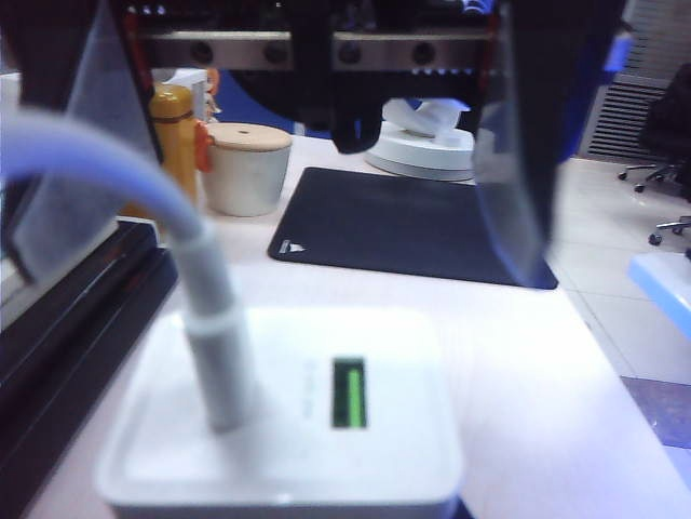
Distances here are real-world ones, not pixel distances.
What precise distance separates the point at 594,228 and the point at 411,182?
2.512m

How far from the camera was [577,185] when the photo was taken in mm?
3677

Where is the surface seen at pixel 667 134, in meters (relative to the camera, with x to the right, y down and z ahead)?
(2.193, -0.885, 3.446)

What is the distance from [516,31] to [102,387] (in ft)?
0.862

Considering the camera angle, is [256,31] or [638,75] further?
[638,75]

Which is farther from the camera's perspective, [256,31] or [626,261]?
[626,261]

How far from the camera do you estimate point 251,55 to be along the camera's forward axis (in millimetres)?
139

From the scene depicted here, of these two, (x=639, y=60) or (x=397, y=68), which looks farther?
(x=639, y=60)

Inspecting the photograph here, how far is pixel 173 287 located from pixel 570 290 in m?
2.014

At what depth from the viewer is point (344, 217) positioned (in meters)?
0.543

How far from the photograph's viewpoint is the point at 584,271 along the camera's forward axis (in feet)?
7.488

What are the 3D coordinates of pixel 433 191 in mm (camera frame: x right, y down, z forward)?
(107, -94, 665)

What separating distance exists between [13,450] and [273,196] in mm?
367

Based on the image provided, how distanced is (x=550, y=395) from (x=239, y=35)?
0.277 meters

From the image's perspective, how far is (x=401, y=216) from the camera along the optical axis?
567 millimetres

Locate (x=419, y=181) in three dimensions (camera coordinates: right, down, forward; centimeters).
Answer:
(9.4, -11.5, 70.8)

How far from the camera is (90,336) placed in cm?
26.8

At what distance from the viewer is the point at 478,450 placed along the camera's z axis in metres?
0.264

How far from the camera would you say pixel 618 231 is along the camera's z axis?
2826 millimetres

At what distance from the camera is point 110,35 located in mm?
117

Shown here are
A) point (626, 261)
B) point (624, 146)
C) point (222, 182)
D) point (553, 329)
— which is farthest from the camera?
point (624, 146)

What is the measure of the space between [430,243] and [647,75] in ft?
14.477

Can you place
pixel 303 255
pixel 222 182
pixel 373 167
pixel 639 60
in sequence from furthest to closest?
pixel 639 60 > pixel 373 167 > pixel 222 182 > pixel 303 255
